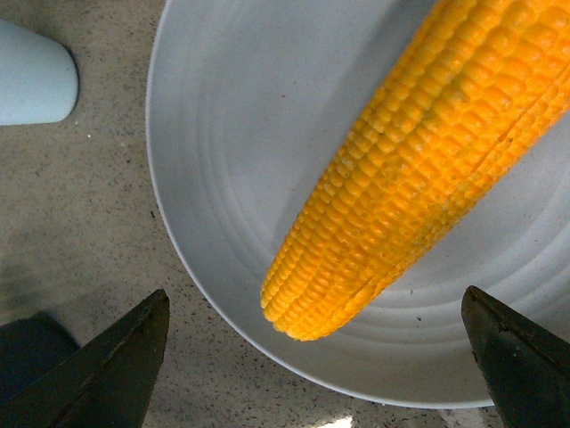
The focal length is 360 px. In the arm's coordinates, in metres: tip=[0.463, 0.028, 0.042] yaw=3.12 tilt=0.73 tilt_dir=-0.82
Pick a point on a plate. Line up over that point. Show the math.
Plate: at (260, 85)
Where the gripper would land: (351, 280)
Gap right in the picture ≈ -0.058 m
Gap up in the picture ≈ 0.086 m
Picture right, in the arm's axes = (cos(yaw), sin(yaw)) = (cos(3.12), sin(3.12)) = (-1.000, 0.022)
Picture up, in the arm's axes = (-sin(yaw), cos(yaw)) = (-0.022, -1.000)
Move = gap right × picture right + gap up × picture up = -0.058 × (-1.000, 0.022) + 0.086 × (-0.022, -1.000) = (0.056, -0.087) m
Goal = tip + move = (0.463, 0.028) + (0.056, -0.087) = (0.519, -0.059) m
Length of the move = √(0.056² + (-0.087)²) = 0.103 m
Lined up already (within 0.02 m)? 0.103 ≥ 0.02, so no
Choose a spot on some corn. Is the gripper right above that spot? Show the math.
Corn: at (477, 86)
Where the gripper would land: (351, 280)
Gap right in the picture ≈ 0.040 m
Gap up in the picture ≈ 0.059 m
Picture right, in the arm's axes = (cos(yaw), sin(yaw)) = (cos(3.12), sin(3.12)) = (-1.000, 0.022)
Picture up, in the arm's axes = (-sin(yaw), cos(yaw)) = (-0.022, -1.000)
Move = gap right × picture right + gap up × picture up = 0.040 × (-1.000, 0.022) + 0.059 × (-0.022, -1.000) = (-0.041, -0.058) m
Goal = tip + move = (0.463, 0.028) + (-0.041, -0.058) = (0.422, -0.030) m
Length of the move = √((-0.041)² + (-0.058)²) = 0.071 m
Lined up (within 0.02 m)? 0.071 ≥ 0.02, so no
